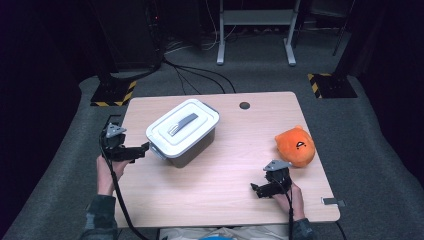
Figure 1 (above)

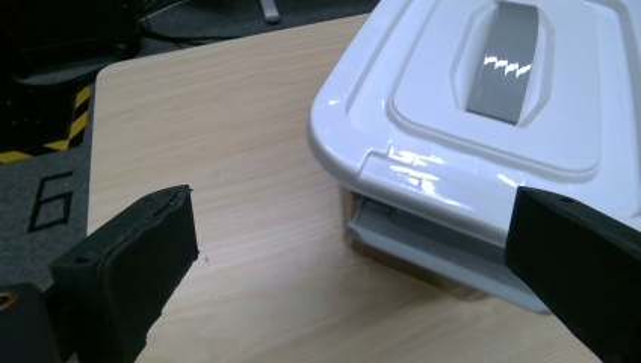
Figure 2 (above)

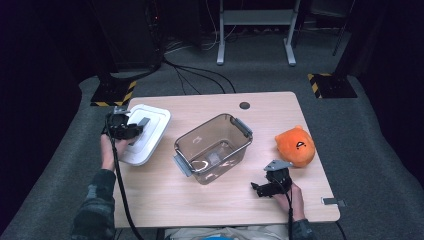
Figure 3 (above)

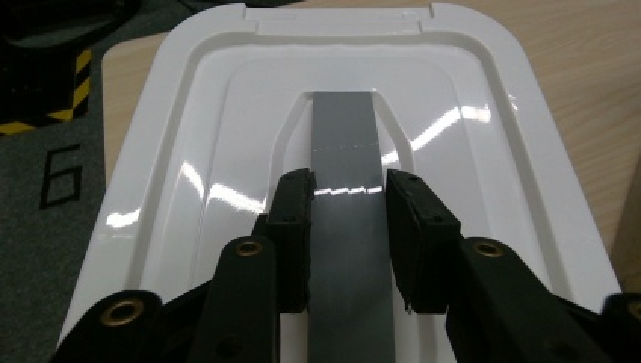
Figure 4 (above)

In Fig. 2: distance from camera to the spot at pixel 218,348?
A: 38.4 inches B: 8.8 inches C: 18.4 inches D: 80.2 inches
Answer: B
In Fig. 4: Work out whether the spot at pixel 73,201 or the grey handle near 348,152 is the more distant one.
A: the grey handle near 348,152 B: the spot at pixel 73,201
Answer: B
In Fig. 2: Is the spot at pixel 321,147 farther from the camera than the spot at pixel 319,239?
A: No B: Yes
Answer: A
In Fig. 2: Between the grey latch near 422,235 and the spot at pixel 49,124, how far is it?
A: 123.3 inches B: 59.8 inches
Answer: B
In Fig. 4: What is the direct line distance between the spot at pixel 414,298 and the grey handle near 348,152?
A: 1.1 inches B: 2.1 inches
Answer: B
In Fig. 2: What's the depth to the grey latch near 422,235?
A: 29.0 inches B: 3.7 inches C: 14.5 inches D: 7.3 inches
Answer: D
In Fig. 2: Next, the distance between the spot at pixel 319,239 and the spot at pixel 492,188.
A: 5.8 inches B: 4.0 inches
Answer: A
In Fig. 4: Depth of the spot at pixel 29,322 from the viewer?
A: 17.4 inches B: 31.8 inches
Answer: B
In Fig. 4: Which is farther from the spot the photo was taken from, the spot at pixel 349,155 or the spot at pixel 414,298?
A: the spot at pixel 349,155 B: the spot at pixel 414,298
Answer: A
